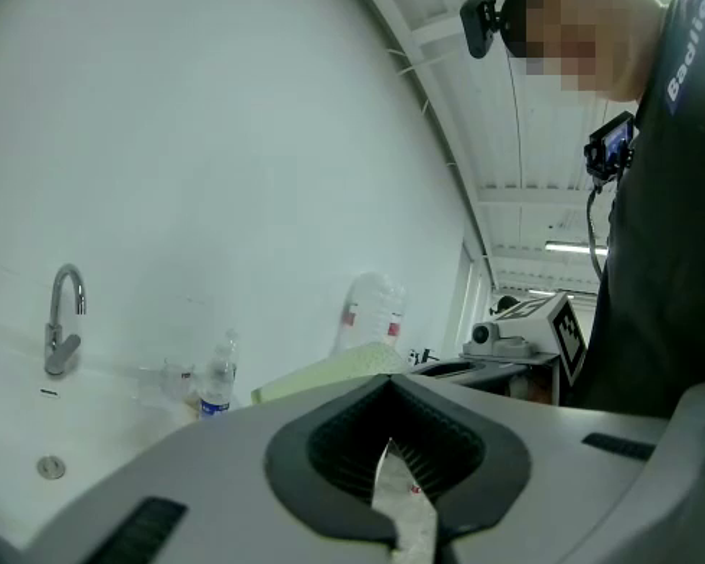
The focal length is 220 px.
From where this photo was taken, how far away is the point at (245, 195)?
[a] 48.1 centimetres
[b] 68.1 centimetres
[b] 68.1 centimetres
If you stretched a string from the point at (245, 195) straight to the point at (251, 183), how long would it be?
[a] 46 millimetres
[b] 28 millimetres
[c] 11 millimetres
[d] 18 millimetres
[a] 46 millimetres
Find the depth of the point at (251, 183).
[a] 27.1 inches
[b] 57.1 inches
[a] 27.1 inches
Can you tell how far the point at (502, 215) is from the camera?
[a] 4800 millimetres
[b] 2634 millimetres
[b] 2634 millimetres
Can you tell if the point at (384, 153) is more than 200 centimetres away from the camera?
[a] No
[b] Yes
[a] No
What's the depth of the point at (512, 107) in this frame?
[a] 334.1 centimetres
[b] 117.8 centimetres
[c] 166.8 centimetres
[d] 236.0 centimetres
[b] 117.8 centimetres
